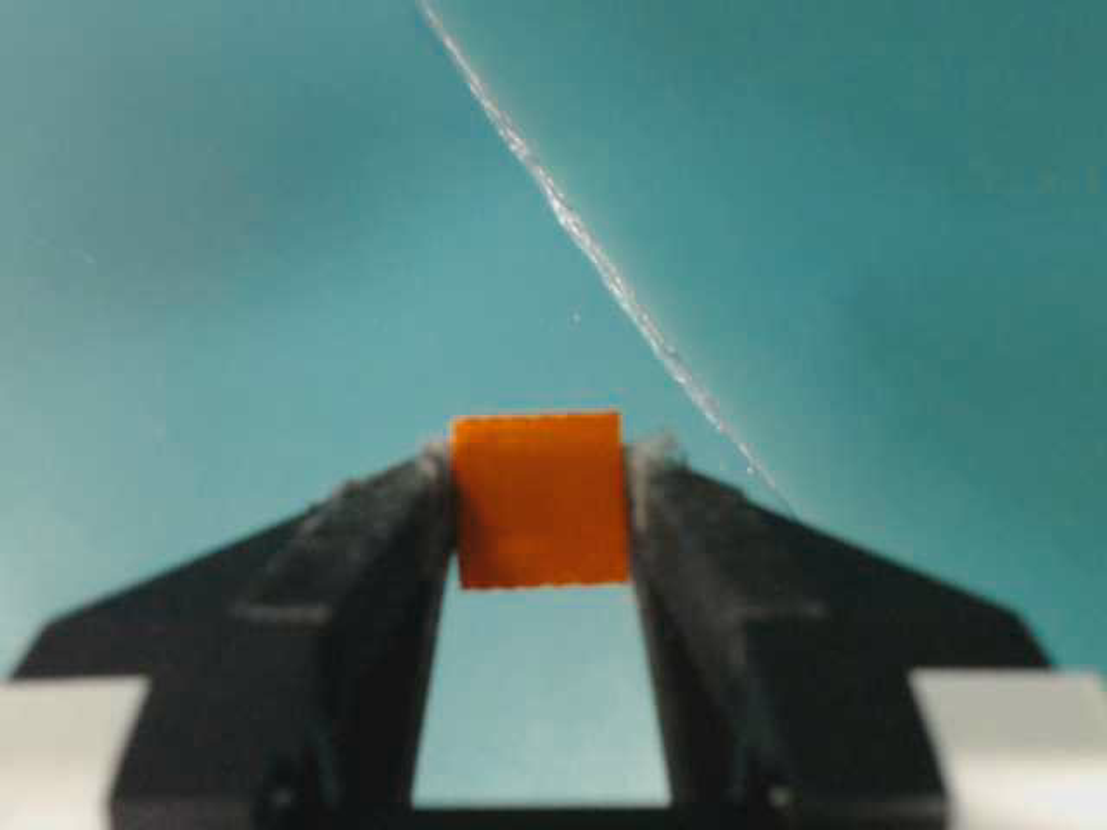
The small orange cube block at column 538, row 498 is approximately 0.8 inches in width.
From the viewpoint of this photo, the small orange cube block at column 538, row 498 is 5.1 inches away.
